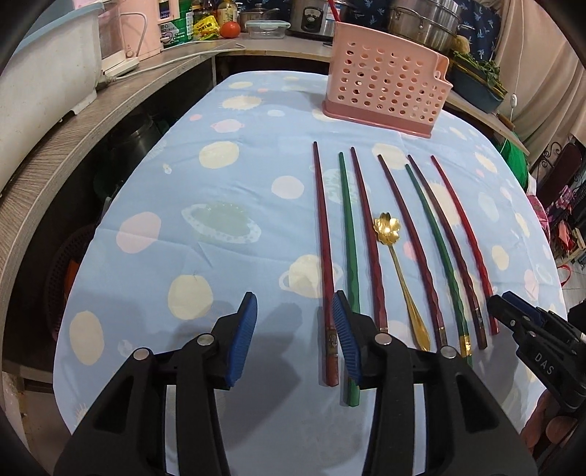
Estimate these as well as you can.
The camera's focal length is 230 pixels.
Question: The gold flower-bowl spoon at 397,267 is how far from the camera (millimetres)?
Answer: around 169 mm

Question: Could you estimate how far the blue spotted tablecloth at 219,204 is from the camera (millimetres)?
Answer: around 187 mm

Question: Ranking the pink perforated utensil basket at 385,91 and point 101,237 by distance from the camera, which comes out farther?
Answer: the pink perforated utensil basket at 385,91

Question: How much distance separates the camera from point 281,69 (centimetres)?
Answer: around 47.7 cm

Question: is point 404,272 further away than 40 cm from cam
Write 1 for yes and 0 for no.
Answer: 0

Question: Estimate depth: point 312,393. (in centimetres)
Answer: around 11.6 cm

